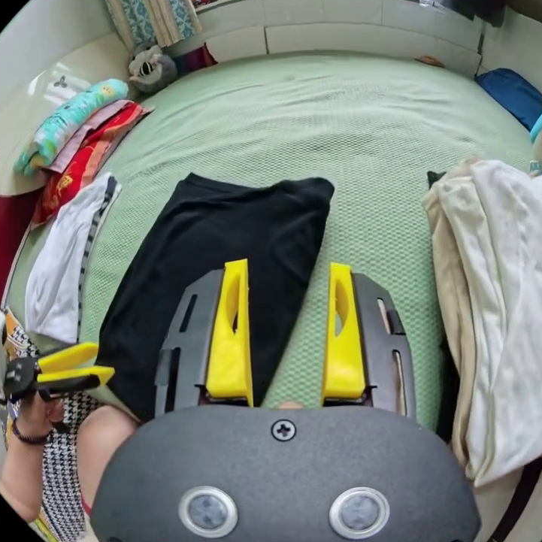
3D distance between the spot at pixel column 265, row 152 and the spot at pixel column 442, row 383: 41 cm
the spot at pixel column 415, row 287 distance from lens: 19 cm
more distant: the spot at pixel column 302, row 312 or the spot at pixel column 214, row 96: the spot at pixel column 214, row 96
farther one between the spot at pixel column 265, row 152 and the spot at pixel column 154, row 347: the spot at pixel column 265, row 152
relative depth the spot at pixel column 126, row 374 wrt the spot at pixel column 442, row 383: 8 cm
the spot at pixel column 154, row 347 to the spot at pixel column 126, row 374 dist: 7 cm
Euclidean distance the spot at pixel column 214, row 96 to the spot at pixel column 302, row 312: 74 cm
